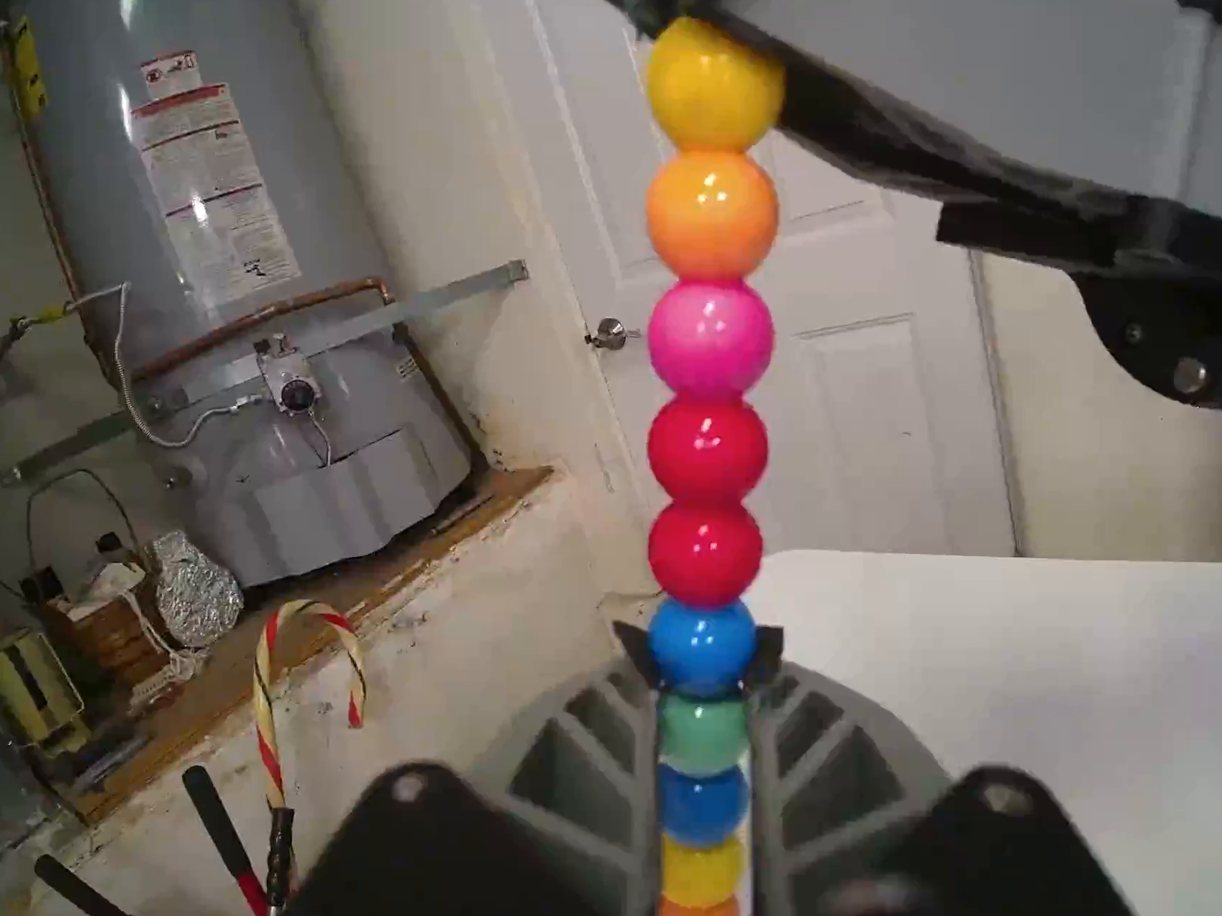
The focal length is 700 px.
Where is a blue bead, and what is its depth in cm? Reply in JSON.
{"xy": [697, 646], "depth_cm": 11.7}
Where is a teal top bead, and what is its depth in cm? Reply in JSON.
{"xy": [703, 730], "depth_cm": 11.9}
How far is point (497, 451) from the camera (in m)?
1.751
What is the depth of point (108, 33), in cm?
98.6
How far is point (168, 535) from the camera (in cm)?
119.4
